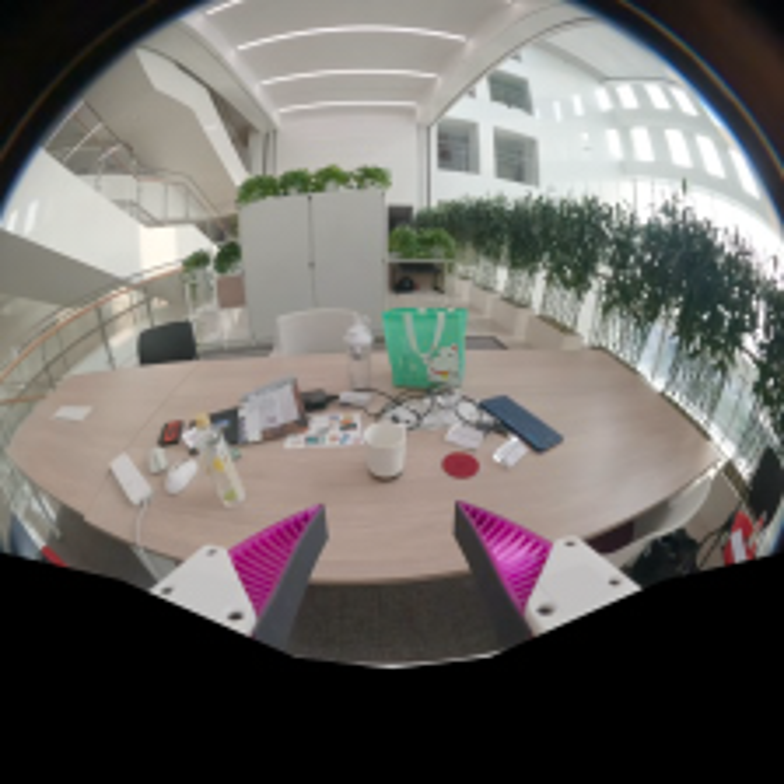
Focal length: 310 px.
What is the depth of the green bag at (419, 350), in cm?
101.1
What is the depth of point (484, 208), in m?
3.721
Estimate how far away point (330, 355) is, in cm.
131.2
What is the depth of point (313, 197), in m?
2.593
